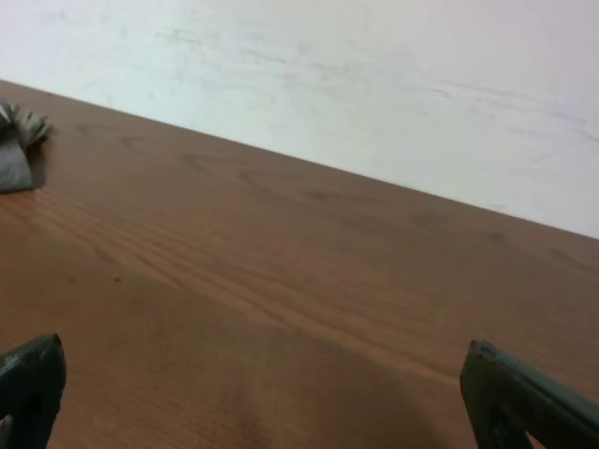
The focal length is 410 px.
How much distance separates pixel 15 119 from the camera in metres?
0.502

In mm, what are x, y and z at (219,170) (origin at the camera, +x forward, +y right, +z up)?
(562, -114, 76)

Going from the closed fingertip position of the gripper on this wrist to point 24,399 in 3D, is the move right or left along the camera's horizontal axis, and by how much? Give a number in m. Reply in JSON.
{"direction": "left", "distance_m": 0.046}

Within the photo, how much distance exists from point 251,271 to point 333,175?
0.269 meters

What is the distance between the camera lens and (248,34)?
1.899 ft

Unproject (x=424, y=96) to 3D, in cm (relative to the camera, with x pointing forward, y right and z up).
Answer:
(55.3, 16.5, 17.0)

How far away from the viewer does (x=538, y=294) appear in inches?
17.38

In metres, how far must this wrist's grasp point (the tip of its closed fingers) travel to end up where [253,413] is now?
0.196

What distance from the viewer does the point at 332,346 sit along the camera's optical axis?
33.0 cm

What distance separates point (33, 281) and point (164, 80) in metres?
0.433

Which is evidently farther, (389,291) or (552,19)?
(552,19)

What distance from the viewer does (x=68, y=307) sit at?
0.309m

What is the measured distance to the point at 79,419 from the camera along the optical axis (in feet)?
0.783

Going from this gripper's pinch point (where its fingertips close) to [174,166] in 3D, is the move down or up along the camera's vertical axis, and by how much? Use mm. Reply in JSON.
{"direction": "up", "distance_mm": 115}

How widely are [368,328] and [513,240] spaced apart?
0.284 metres

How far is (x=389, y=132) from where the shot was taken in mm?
588

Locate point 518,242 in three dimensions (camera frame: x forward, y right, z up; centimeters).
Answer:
(52.9, 27.1, -2.2)

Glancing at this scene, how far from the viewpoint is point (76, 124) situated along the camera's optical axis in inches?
24.49

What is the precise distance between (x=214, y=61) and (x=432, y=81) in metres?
0.319

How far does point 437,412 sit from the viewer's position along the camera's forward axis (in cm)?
29.6

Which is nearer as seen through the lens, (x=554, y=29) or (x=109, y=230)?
(x=109, y=230)

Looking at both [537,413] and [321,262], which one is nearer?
[537,413]

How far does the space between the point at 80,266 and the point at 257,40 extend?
0.405m

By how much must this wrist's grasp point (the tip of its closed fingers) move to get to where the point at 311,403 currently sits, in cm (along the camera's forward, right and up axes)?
(18.7, 1.6, -9.0)

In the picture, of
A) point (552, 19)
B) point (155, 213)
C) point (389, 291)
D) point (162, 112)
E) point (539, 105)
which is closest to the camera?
point (389, 291)

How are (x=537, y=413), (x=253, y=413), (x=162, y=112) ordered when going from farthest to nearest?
(x=162, y=112) > (x=253, y=413) > (x=537, y=413)

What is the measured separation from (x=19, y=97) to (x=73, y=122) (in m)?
0.157
